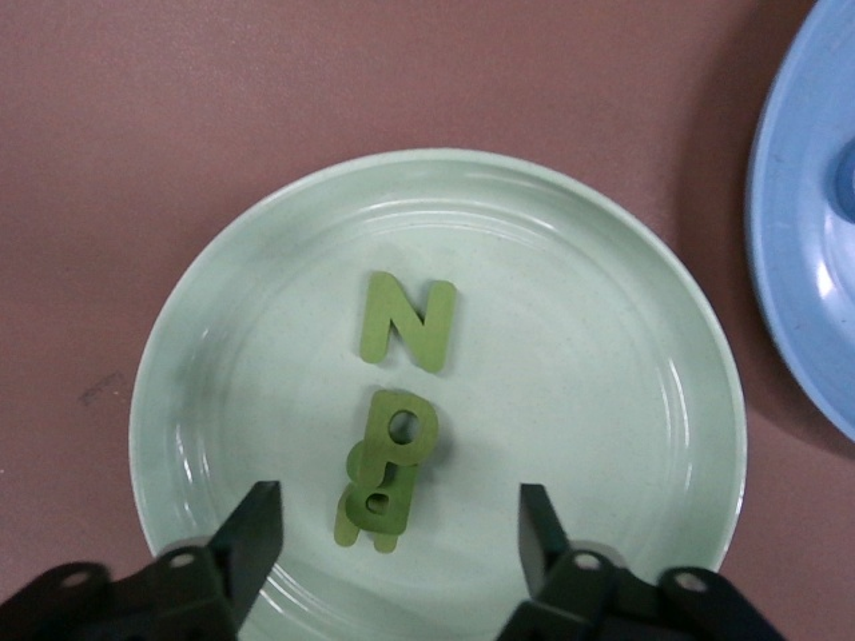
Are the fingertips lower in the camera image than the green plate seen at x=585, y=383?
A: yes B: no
A: yes
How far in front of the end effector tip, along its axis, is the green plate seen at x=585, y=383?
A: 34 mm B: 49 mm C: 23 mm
C: 23 mm
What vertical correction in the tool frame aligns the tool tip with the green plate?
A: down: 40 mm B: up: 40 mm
B: up: 40 mm
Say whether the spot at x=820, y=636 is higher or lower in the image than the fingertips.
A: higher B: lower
B: lower
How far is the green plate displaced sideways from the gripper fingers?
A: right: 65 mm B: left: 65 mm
A: right: 65 mm
